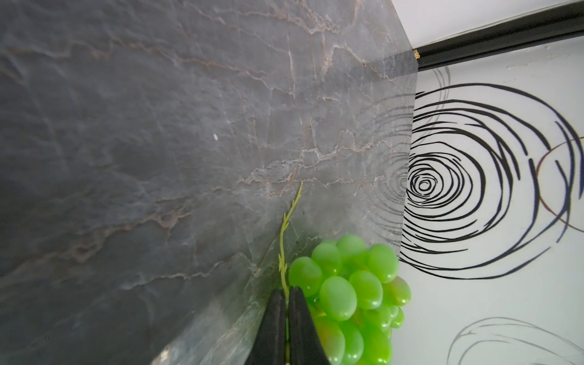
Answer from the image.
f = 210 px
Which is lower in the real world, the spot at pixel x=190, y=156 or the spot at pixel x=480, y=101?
The spot at pixel x=190, y=156
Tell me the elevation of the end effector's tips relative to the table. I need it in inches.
0.8 inches
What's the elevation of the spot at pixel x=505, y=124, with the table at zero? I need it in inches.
4.4 inches
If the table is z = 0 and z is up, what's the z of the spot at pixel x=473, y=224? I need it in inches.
3.5 inches
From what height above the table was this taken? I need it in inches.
3.2 inches
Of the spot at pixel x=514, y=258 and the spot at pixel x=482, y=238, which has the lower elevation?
The spot at pixel x=482, y=238
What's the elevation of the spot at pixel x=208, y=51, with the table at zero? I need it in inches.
0.0 inches
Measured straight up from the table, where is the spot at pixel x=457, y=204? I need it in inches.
2.6 inches
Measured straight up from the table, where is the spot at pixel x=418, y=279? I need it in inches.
0.9 inches
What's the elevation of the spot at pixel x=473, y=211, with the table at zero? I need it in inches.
3.4 inches
